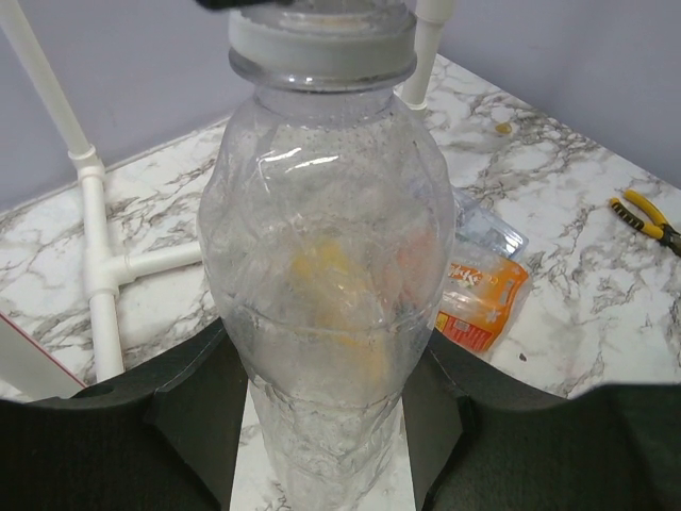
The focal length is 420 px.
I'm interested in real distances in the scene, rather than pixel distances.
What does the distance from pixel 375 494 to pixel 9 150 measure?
1.895 feet

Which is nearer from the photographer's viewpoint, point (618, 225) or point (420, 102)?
point (420, 102)

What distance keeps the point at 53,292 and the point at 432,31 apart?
1.621 ft

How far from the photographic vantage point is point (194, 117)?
2.172 feet

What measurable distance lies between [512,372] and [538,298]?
114 millimetres

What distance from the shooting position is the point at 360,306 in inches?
3.32

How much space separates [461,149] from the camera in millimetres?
686

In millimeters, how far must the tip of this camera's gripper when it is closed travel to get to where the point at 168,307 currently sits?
382

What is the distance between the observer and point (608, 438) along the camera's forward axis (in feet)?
0.116

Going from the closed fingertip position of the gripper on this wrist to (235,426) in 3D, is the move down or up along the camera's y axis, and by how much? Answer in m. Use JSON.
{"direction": "down", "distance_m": 0.030}

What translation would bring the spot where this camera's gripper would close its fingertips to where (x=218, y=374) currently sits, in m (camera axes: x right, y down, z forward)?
(-0.025, 0.010, -0.045)

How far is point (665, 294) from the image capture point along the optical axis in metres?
0.538

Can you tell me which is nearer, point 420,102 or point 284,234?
point 284,234

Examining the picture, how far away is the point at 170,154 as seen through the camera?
62.9 cm

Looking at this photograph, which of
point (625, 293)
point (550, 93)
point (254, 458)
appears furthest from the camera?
point (550, 93)

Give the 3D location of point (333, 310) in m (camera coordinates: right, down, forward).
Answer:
(-0.002, 0.010, 0.083)

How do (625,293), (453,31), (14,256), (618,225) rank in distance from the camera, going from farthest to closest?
1. (453,31)
2. (618,225)
3. (625,293)
4. (14,256)

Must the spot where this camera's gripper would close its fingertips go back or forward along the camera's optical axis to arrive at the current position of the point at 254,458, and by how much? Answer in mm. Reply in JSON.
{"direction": "forward", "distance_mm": 239}

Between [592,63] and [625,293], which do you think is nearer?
[625,293]

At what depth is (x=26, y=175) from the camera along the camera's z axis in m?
0.539

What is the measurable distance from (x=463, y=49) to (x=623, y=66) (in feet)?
1.010

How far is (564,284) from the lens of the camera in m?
0.536

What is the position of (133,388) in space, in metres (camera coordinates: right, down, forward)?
(-0.039, 0.023, 0.076)

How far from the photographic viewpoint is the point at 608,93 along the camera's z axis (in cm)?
71.3

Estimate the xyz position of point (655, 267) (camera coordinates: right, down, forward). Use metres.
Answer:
(0.427, 0.010, 0.565)

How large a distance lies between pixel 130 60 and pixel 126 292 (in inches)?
12.00

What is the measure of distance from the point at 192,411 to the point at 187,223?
1.655 feet
